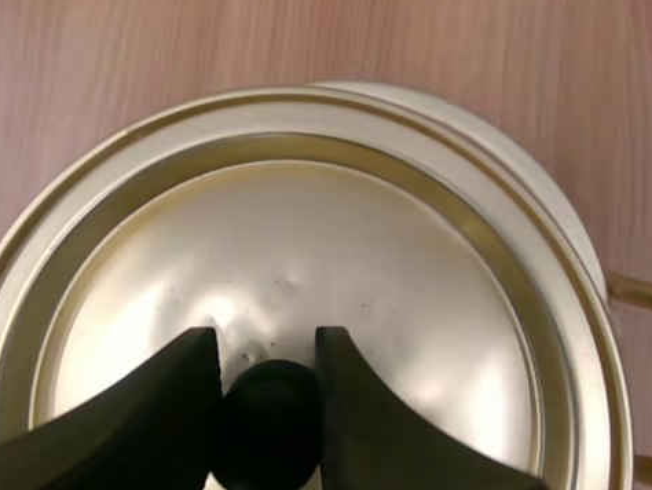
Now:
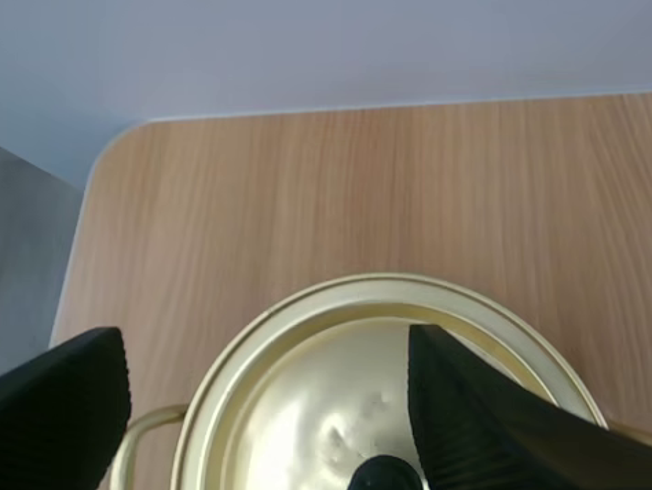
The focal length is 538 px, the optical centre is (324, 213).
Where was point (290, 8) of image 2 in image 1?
out of view
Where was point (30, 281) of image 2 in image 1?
out of view
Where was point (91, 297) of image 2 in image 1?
out of view
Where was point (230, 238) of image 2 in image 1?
[167, 30]
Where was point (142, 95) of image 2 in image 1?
out of view
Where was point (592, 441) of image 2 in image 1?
on the gripper
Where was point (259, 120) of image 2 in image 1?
out of view
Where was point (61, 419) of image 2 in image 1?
on the gripper
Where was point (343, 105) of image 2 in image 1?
out of view
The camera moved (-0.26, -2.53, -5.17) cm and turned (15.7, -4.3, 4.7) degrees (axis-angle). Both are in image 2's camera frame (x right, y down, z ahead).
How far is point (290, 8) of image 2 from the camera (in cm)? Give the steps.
In image 1: out of view, so can't triangulate
Depth by eye ≈ 26.1 cm
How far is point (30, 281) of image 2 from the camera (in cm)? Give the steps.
In image 1: out of view, so can't triangulate
Depth by eye ≈ 124.0 cm
